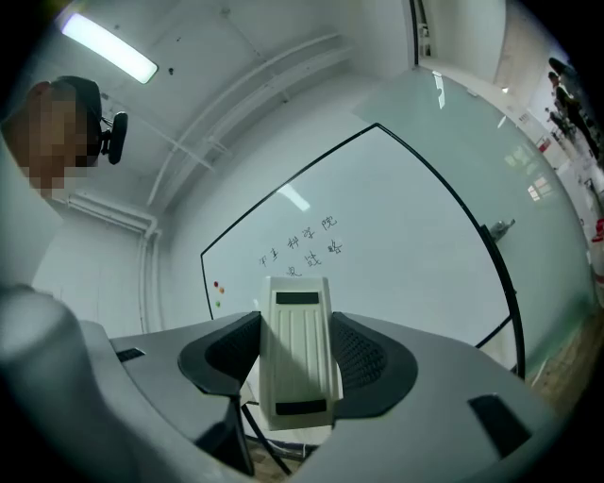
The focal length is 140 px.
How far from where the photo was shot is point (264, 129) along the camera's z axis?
1458 mm

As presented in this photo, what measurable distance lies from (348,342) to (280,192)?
2.037ft

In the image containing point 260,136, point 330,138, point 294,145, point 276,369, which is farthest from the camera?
point 260,136

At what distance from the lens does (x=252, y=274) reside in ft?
1.936

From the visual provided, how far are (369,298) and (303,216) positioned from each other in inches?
14.40

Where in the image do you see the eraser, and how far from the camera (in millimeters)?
[299, 355], 87 millimeters

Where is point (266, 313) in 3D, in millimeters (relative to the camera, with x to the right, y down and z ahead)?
(-27, 55, 100)

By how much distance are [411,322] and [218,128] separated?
2093mm

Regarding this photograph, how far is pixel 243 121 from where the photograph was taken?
1.513m

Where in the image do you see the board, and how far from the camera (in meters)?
(406, 255), 0.365 meters

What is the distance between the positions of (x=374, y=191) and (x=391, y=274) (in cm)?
28.3

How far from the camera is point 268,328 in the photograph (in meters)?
0.096

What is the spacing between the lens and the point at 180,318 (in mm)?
1342

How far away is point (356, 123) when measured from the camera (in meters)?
0.958

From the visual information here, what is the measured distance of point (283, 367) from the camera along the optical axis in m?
0.082

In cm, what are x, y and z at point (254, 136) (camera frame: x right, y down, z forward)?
(-59.6, -133.7, 150.4)

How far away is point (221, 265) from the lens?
69.3 cm

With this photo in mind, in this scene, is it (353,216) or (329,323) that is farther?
(353,216)
